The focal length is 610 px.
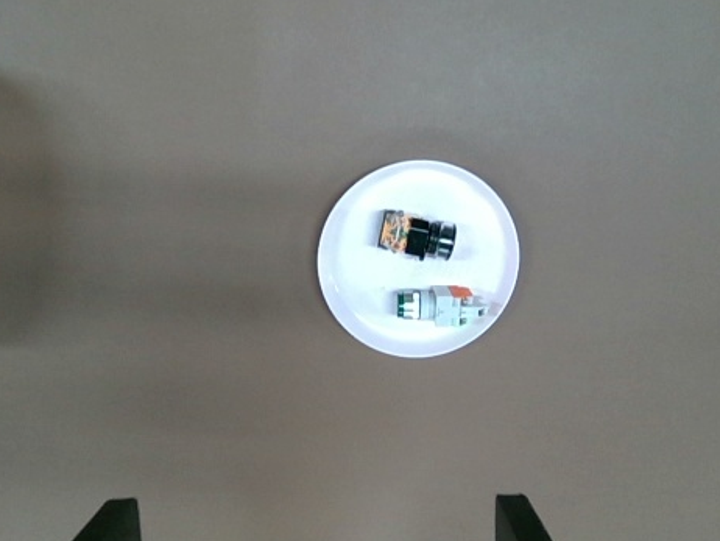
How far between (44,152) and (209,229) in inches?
6.31

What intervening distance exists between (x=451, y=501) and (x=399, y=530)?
0.065 meters

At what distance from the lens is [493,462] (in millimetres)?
619

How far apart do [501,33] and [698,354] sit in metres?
0.366

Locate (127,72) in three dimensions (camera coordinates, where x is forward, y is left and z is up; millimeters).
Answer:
(523, 202, 171)

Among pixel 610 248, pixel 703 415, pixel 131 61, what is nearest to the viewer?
pixel 131 61

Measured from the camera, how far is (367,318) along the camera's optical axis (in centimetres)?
57.3

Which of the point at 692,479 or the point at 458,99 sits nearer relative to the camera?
the point at 458,99

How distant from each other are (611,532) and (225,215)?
52.5cm

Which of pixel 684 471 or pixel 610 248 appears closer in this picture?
pixel 610 248

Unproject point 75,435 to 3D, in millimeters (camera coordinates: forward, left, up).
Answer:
(604, 289, -168)

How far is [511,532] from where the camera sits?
0.131 m

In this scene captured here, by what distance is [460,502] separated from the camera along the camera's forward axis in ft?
2.066

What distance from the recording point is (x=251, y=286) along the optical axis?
1.872ft

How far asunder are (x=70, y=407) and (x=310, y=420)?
0.790 feet

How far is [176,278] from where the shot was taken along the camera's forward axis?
1.860ft

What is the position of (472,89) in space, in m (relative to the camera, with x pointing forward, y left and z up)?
(0.532, -0.099, 0.158)

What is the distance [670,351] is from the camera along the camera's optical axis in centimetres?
59.3

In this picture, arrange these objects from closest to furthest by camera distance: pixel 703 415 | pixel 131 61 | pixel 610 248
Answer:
1. pixel 131 61
2. pixel 610 248
3. pixel 703 415

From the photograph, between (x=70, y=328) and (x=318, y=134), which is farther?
(x=70, y=328)

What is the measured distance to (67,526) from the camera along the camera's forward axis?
62.9 cm

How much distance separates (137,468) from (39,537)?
14.2 cm

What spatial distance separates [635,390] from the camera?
602 mm
